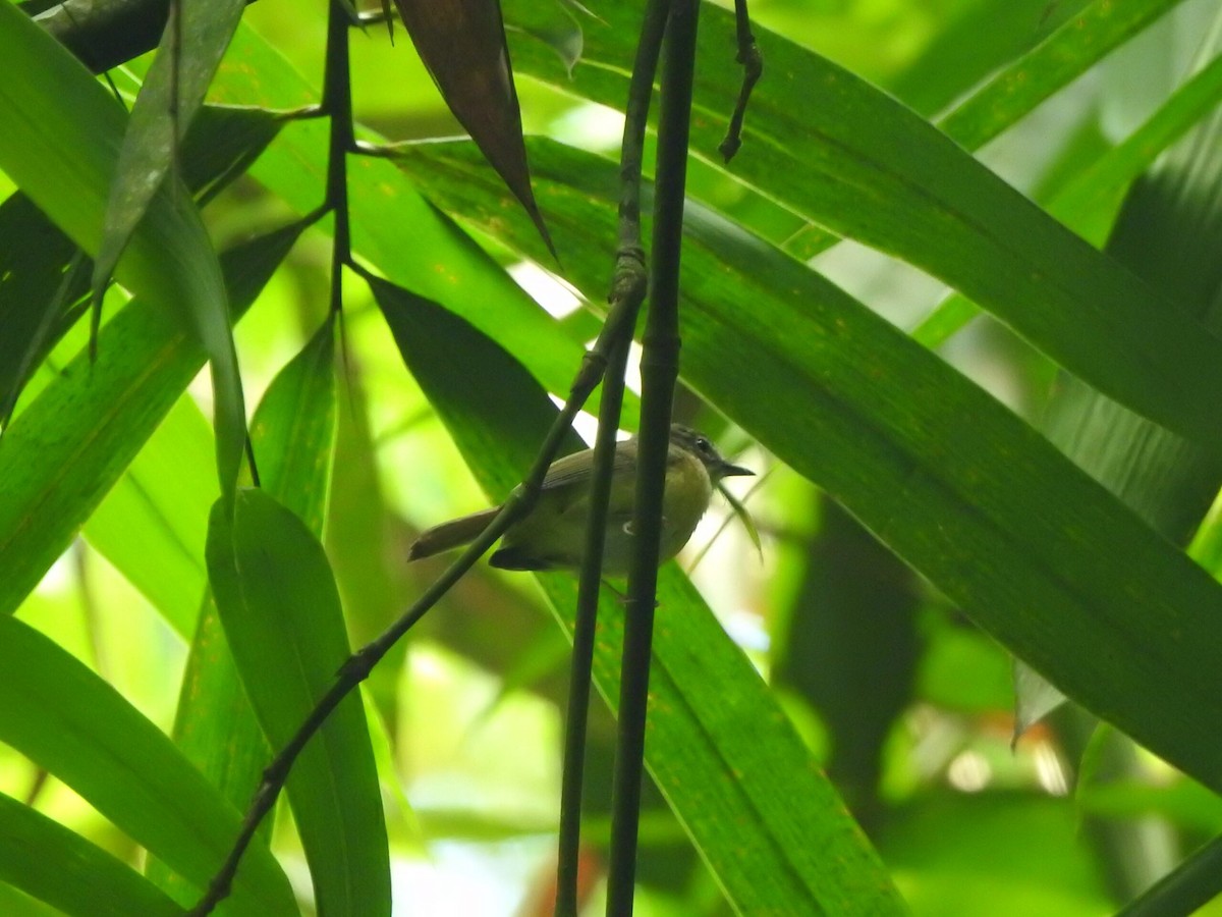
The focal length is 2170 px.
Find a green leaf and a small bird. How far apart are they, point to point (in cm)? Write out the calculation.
Green leaf: pixel (303, 487), depth ~ 59.5 cm
Small bird: pixel (573, 505), depth ~ 72.2 cm
Difference in the image plane ~ 7.2 cm
Depth difference = 72.2 - 59.5 = 12.7 cm
Distance = sqrt(difference in the image plane**2 + depth difference**2) = sqrt(7.2**2 + 12.7**2) = 14.6 cm
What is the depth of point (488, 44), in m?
0.462
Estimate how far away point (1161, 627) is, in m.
0.539
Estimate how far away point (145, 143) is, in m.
0.439
